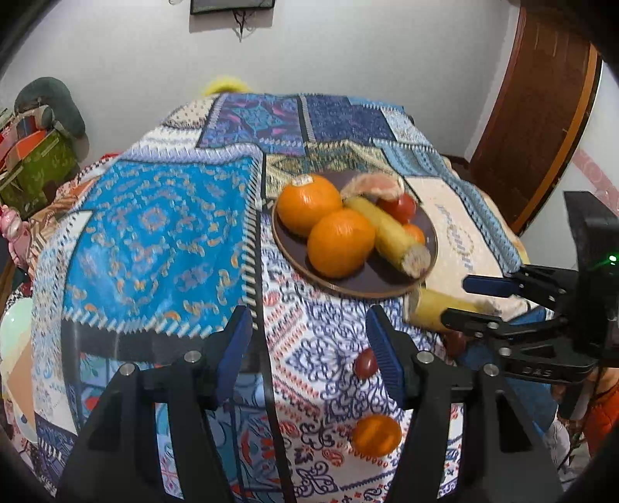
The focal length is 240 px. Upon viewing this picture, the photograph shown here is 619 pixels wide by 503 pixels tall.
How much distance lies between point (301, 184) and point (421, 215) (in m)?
0.165

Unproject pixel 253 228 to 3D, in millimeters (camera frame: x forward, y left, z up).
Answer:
(241, 59, 21)

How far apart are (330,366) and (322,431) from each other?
54mm

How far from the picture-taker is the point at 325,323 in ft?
0.637

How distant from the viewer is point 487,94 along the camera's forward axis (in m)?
1.304

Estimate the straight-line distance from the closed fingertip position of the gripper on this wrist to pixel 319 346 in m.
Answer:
0.068

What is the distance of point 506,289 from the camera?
0.159 m

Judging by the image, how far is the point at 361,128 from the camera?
0.475 meters

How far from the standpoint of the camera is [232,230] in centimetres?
23.6

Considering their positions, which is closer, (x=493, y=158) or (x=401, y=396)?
(x=401, y=396)

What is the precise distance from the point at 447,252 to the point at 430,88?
5.395ft

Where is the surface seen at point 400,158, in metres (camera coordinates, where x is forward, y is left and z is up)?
(0.450, -0.190, 0.192)

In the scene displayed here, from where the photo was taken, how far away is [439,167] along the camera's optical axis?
46.1 centimetres

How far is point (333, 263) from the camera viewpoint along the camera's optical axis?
0.645ft

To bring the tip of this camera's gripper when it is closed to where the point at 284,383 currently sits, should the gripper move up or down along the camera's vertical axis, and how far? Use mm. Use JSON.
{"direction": "down", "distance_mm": 67}

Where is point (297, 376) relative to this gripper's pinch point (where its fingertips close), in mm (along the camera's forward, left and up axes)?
(32, 10, -62)

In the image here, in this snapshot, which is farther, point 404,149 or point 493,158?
point 493,158

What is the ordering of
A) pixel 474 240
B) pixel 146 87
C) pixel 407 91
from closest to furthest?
1. pixel 474 240
2. pixel 146 87
3. pixel 407 91

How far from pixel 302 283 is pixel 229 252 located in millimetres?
77

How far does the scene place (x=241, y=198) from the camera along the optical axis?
0.868 ft

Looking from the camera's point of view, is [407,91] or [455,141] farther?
[455,141]

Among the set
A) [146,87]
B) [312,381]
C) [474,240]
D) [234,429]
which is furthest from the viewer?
[146,87]

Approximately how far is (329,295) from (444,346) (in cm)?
12.5

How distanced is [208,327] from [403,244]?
7.23 inches

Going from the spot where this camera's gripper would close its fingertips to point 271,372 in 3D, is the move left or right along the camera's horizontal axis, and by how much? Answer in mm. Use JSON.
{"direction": "left", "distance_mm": 31}

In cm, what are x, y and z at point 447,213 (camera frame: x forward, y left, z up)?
(32.7, -21.4, 5.7)

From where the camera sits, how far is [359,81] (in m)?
1.148
